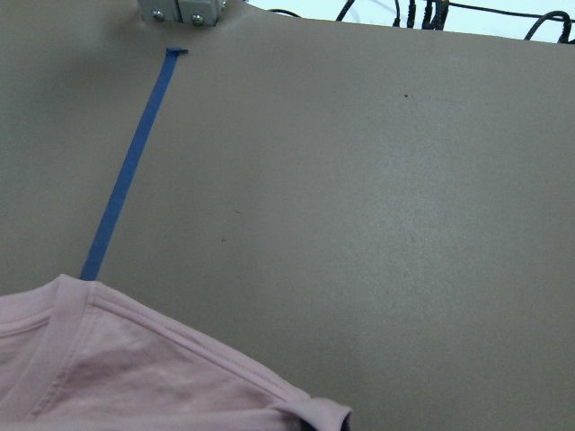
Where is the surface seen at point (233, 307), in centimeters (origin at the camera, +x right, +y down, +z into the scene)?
(-3.2, 5.4, 23.9)

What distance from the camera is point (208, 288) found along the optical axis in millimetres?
244

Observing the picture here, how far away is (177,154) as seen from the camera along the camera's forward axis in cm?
29.0

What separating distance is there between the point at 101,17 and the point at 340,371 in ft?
1.13

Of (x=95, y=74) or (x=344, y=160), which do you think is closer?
(x=344, y=160)

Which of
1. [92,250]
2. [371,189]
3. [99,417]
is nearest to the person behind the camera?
[99,417]

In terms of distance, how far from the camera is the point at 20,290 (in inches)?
9.46

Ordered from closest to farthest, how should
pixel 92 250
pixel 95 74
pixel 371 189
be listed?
pixel 92 250
pixel 371 189
pixel 95 74

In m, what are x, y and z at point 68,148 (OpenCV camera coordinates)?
(-0.154, -0.046, 0.290)

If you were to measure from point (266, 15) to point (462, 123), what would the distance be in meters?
0.19

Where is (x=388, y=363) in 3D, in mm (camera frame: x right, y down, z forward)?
(54, 81, 225)

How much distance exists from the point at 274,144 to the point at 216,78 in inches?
3.09

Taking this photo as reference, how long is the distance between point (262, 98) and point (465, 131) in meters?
0.15

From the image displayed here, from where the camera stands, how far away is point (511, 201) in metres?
0.28

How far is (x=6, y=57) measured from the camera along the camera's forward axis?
1.087 ft

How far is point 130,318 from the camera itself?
0.23m

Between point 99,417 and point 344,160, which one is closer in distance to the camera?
point 99,417

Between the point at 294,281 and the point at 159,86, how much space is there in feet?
0.61

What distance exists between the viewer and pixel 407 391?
0.717 feet

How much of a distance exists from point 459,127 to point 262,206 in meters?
0.16

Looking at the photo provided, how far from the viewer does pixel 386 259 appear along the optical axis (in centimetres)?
25.5

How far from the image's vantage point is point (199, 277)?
0.811 ft

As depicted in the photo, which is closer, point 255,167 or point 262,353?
point 262,353
